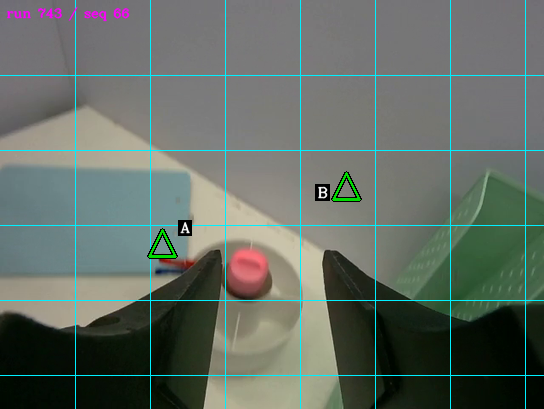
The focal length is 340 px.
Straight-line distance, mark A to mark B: 29 cm.
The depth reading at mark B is 49 cm.
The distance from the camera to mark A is 52 cm.
